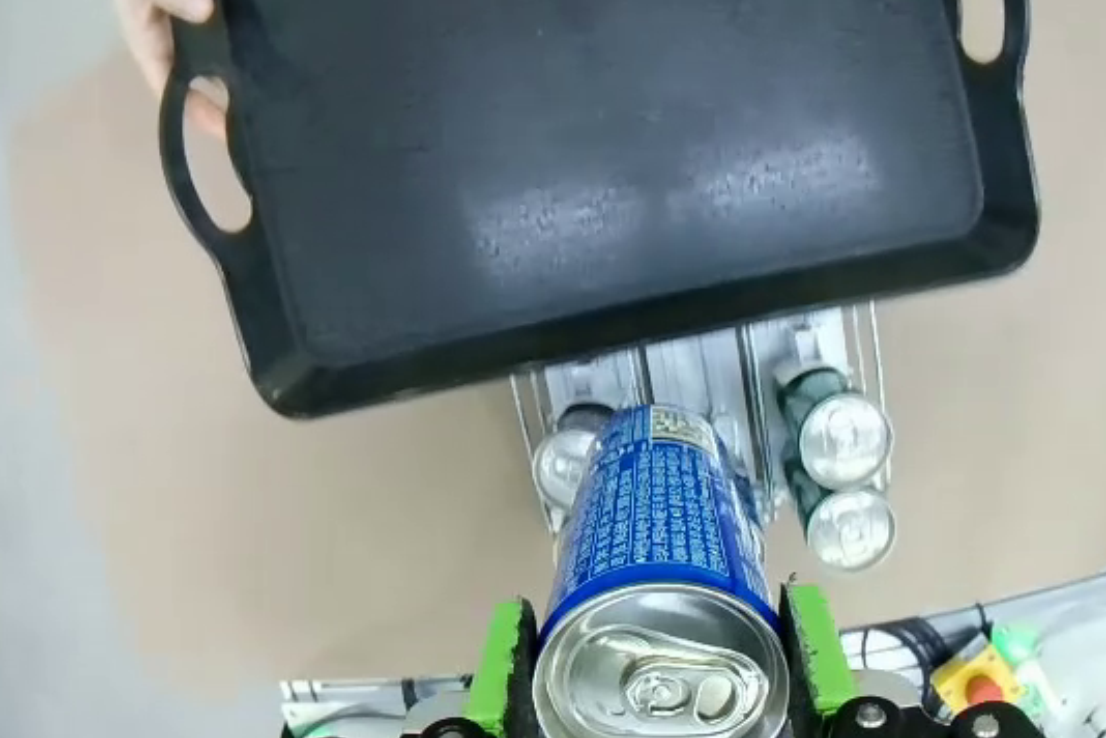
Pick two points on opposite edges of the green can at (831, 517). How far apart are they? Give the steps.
True span: about 4.0 cm
Edges: (815, 555), (844, 490)
Span in the image = sqrt((844 - 815)^2 + (555 - 490)^2) = 71 px
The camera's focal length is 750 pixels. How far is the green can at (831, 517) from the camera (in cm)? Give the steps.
Distance = focal length * true span / span in the image = 750 * 4.0 / 71 = 42.3 cm
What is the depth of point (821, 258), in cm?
34.3
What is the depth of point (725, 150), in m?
0.330
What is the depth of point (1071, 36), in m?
0.429
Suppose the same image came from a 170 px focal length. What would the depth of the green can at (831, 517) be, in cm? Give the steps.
Distance = focal length * true span / span in the image = 170 * 4.0 / 71 = 9.6 cm
